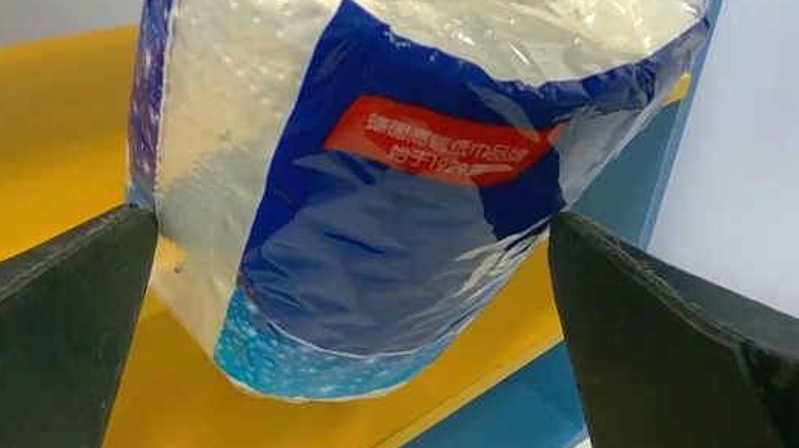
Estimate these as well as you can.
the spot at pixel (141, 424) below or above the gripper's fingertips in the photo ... below
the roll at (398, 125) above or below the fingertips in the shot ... above
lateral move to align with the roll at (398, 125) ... right by 0.9 centimetres
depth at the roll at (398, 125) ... 9.4 centimetres
